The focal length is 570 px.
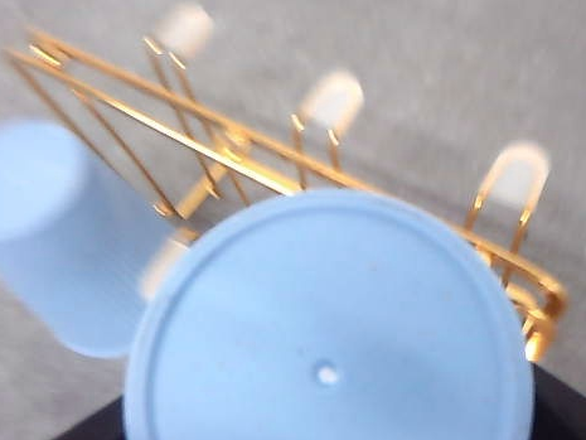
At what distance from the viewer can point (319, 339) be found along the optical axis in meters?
0.08

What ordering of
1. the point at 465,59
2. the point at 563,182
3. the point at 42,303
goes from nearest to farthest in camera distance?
the point at 42,303, the point at 563,182, the point at 465,59

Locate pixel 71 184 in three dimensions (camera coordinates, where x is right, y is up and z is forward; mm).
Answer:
(-84, 13, 229)

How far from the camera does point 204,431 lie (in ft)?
0.26

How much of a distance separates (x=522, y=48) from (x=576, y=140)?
0.283 ft

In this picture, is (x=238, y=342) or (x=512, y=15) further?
(x=512, y=15)

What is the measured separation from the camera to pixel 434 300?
7.8cm

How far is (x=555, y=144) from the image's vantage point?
0.36 m

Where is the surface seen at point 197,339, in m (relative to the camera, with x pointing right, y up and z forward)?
(-0.014, -0.017, 0.083)

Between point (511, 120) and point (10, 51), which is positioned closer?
point (511, 120)

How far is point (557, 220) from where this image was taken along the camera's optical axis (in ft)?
1.11

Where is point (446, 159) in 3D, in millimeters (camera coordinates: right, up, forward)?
(103, 41, 374)

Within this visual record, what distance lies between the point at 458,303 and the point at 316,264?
21 millimetres

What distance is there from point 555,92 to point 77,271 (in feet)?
1.05

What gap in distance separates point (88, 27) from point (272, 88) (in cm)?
17.7

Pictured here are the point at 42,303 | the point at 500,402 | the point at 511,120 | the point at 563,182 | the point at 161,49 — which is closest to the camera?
the point at 500,402

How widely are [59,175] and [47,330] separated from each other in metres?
0.17

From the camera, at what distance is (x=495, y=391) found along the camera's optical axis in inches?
2.87

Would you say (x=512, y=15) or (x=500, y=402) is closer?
(x=500, y=402)

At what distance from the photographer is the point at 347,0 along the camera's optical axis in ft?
1.51

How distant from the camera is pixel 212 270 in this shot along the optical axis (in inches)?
3.39

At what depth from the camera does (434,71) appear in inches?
16.17

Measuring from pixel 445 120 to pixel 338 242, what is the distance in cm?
32.9
